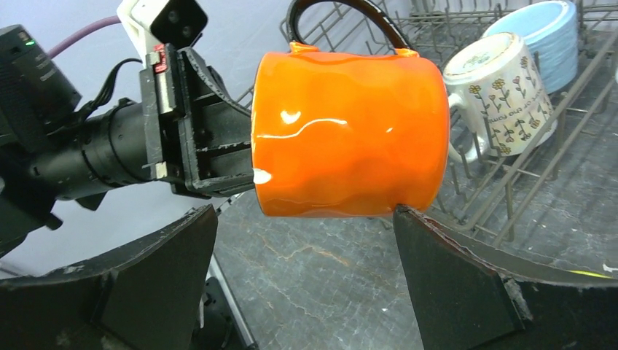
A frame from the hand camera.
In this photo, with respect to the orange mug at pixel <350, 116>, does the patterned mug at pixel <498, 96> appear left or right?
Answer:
right
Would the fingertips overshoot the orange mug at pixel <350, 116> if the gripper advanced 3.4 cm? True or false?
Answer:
true
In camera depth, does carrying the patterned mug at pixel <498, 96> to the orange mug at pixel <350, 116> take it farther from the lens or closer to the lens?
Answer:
closer
